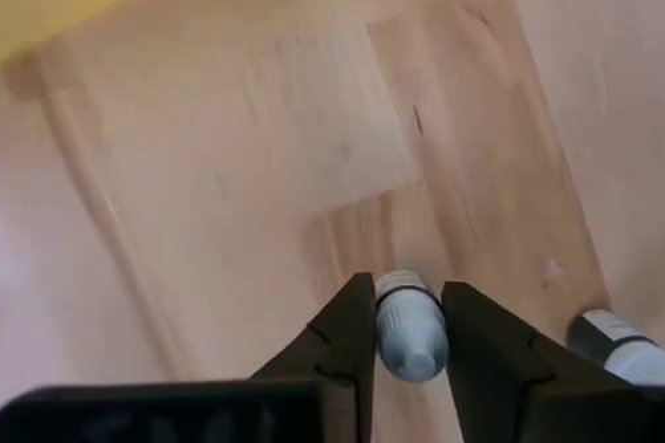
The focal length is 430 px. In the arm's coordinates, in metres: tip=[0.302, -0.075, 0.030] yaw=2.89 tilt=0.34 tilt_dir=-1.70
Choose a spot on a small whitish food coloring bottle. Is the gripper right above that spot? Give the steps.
Small whitish food coloring bottle: pixel (409, 328)
Spot straight below the gripper: (413, 295)
Error right in the image ≈ -0.002 m
Error up in the image ≈ -0.003 m
Image right, in the arm's axes = (cos(yaw), sin(yaw)) = (cos(2.89), sin(2.89)) = (-0.969, 0.249)
Image up, in the arm's axes = (-sin(yaw), cos(yaw)) = (-0.249, -0.969)
Move = error right * image right + error up * image up = -0.002 * (-0.969, 0.249) + (-0.003) * (-0.249, -0.969) = (0.003, 0.002) m
Goal = tip + move = (0.302, -0.075) + (0.003, 0.002) = (0.305, -0.073) m
Distance to move = sqrt(0.003^2 + 0.002^2) = 0.004 m
Lined up (within 0.02 m)? 0.004 < 0.02, so yes
